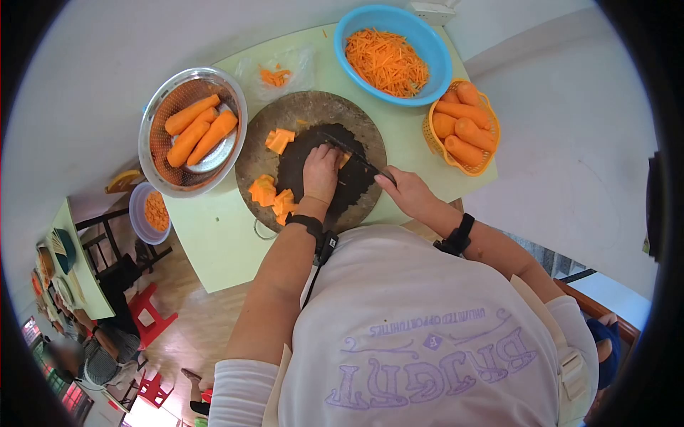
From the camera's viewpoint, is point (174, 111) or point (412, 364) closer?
point (412, 364)

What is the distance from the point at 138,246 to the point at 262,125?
1.401 metres

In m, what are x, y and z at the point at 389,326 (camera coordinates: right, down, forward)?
(0.051, 0.102, 0.161)

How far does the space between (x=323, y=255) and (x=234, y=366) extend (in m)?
0.264

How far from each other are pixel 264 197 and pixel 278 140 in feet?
0.412

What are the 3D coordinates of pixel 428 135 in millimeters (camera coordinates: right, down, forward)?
(248, -180, 490)

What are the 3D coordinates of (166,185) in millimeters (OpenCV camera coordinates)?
(-369, -47, 387)

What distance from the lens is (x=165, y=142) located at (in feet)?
1.411

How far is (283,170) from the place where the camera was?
0.472 meters

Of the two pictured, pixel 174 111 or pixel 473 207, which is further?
pixel 473 207

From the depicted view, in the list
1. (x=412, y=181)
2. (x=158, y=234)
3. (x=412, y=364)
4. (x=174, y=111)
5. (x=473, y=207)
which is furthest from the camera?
(x=473, y=207)

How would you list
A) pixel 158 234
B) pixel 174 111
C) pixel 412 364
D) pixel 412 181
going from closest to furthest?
pixel 412 364
pixel 412 181
pixel 174 111
pixel 158 234

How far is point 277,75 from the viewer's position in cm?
45.1

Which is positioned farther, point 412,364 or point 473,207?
point 473,207

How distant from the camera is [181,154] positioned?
42.3cm

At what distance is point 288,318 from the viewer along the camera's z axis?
238 millimetres

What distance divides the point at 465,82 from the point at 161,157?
798mm

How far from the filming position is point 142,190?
0.782m

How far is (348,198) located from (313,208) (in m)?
0.114

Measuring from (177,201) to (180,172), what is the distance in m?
0.091

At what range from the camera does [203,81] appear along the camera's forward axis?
0.387 meters

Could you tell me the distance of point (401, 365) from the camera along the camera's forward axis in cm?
13.5

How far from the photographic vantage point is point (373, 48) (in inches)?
15.62
